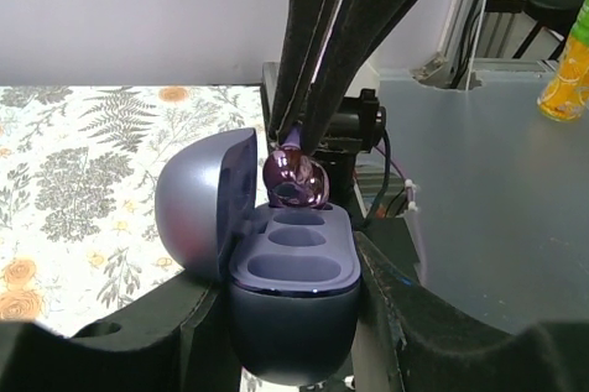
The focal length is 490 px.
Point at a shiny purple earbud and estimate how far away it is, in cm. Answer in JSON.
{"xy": [296, 181], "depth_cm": 12.7}
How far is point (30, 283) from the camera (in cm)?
43.1
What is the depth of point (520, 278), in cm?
48.8
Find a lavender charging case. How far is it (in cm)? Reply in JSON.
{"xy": [288, 267], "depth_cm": 10.1}
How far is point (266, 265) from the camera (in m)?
0.100
